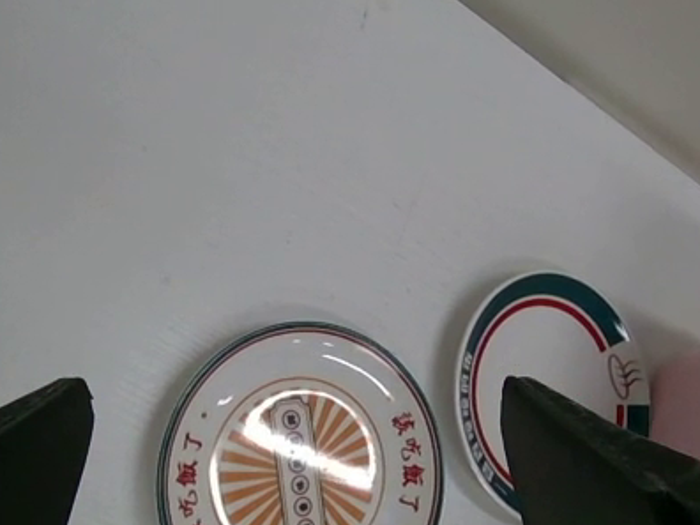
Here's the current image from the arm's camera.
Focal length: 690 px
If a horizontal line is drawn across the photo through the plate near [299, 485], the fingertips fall above it.
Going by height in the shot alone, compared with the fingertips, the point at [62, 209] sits higher.
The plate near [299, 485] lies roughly 0.27 metres from the fingertips.
